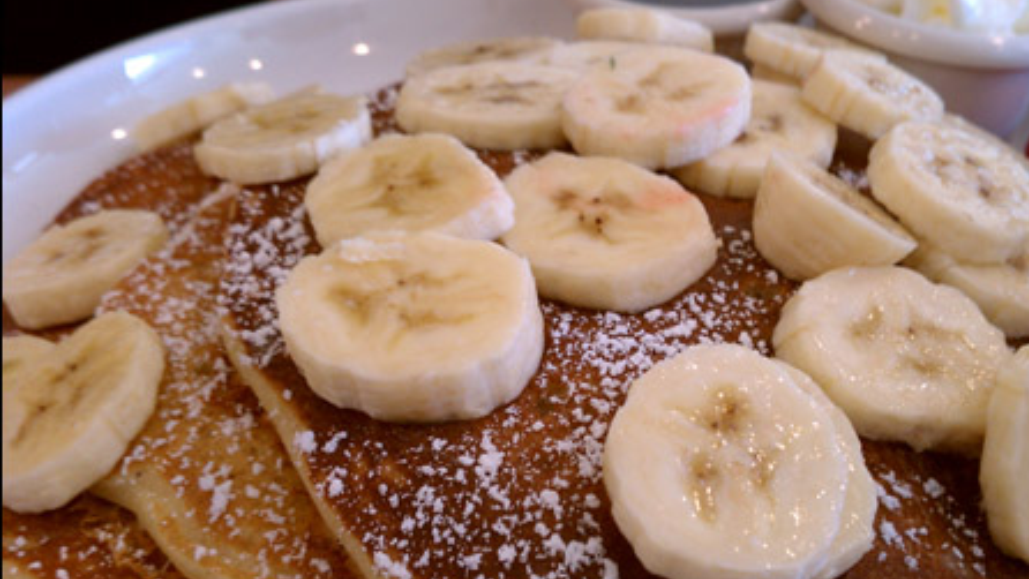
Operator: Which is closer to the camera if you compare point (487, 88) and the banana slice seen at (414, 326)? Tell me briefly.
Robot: That would be the banana slice seen at (414, 326).
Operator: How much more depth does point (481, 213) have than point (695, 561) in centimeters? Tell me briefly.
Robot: Point (481, 213) is farther by 3.1 cm.
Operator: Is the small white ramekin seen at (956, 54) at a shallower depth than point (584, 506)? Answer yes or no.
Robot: no
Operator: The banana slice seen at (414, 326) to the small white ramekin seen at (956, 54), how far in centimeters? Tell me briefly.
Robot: Close to 14.2 cm.
